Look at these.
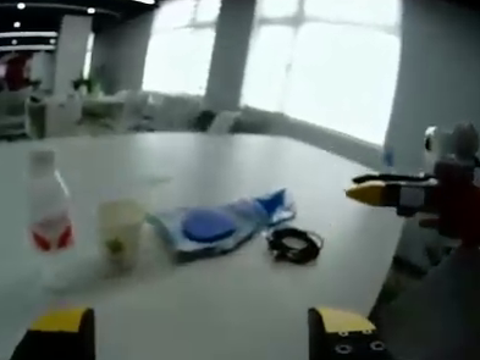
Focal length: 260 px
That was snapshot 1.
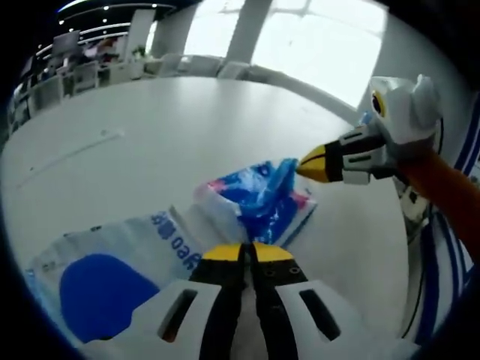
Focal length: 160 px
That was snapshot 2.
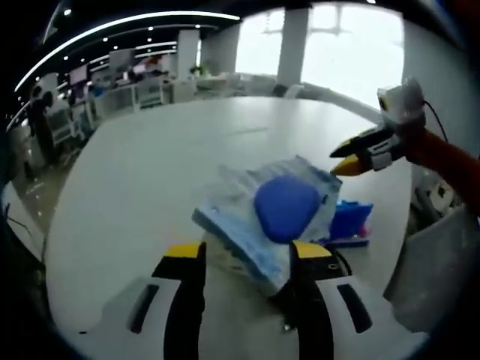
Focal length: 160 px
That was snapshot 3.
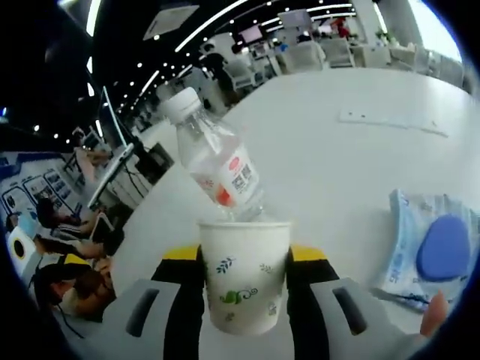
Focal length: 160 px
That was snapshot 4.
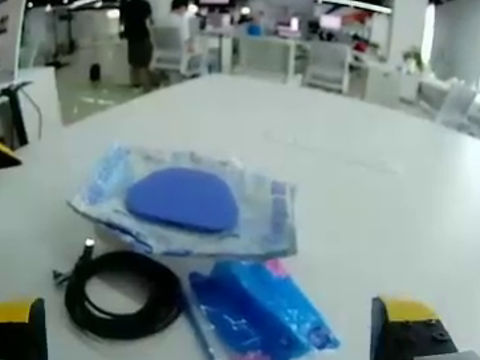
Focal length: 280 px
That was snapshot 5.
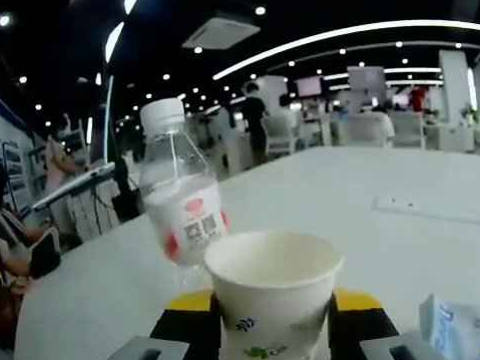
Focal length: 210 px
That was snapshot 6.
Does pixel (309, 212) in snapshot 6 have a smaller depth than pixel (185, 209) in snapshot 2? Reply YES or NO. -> NO
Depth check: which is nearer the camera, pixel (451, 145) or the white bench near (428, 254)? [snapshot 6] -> the white bench near (428, 254)
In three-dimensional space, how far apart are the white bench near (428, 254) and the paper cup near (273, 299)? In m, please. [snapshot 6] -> 0.20 m
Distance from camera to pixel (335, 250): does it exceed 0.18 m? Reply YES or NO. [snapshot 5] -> YES
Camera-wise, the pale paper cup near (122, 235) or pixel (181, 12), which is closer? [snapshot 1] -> the pale paper cup near (122, 235)
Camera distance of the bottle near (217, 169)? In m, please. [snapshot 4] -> 0.13 m
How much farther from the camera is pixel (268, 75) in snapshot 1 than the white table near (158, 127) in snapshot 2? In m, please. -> 2.55 m
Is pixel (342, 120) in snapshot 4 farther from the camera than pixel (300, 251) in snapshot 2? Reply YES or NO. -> YES
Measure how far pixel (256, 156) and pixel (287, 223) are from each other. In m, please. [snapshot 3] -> 0.26 m
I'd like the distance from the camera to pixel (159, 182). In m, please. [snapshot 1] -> 0.65 m
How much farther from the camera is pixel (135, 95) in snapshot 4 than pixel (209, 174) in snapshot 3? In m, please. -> 3.10 m
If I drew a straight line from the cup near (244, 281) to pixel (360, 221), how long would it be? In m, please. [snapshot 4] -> 0.15 m
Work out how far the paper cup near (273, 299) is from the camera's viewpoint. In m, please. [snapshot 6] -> 0.07 m
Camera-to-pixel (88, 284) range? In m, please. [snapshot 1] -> 0.27 m
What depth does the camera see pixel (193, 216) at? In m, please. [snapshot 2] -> 0.15 m
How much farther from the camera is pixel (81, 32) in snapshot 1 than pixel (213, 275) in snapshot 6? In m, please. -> 4.07 m
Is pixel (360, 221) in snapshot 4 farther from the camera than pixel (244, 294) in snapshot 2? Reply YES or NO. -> YES
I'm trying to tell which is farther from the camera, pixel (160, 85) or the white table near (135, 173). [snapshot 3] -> pixel (160, 85)
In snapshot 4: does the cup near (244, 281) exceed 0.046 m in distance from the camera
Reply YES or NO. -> YES
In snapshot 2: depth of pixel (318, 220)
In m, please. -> 0.20 m
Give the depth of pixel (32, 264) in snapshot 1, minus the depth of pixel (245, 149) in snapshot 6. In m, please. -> -3.73 m
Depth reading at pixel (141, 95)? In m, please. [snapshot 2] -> 0.39 m
